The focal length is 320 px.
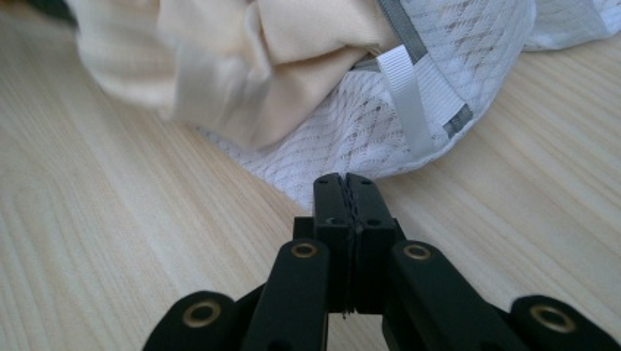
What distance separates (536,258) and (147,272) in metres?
0.16

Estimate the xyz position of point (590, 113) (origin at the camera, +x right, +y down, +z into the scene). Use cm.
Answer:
(12.9, -2.9, 14.6)

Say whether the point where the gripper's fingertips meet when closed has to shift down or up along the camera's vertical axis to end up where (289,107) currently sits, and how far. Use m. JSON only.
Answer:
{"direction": "up", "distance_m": 0.034}

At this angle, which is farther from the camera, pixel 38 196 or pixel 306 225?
pixel 38 196

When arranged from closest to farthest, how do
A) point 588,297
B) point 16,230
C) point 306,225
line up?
point 306,225 → point 588,297 → point 16,230

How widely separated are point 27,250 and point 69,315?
0.121 feet

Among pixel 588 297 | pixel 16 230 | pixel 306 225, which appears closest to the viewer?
pixel 306 225

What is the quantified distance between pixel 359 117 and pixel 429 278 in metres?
0.07

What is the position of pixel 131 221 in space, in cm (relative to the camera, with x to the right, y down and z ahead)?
(-7.8, 2.0, 13.9)

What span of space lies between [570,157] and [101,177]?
212mm

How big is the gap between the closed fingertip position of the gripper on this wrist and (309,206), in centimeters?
1.5

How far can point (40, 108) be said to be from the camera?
0.17 m

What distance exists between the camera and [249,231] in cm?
13.3

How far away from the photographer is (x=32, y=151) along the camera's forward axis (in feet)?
0.51

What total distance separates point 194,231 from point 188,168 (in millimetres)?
30

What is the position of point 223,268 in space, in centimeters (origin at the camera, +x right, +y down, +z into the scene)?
(-3.5, 3.8, 12.9)

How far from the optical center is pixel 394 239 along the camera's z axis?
7.3 centimetres

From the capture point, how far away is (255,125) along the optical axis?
12.7cm

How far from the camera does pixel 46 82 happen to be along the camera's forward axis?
0.566ft

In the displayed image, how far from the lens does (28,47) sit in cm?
18.3

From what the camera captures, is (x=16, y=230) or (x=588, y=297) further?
(x=16, y=230)

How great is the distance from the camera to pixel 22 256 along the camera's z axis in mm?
136

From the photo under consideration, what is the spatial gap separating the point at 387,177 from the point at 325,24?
0.07 m

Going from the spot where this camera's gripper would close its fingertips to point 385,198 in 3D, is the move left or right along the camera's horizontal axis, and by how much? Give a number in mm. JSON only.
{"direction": "right", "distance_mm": 23}

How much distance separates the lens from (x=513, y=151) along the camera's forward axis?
141 mm

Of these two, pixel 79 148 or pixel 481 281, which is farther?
pixel 79 148

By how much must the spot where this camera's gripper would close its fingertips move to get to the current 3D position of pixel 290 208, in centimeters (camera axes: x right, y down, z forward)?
(-1.7, 0.7, 1.9)
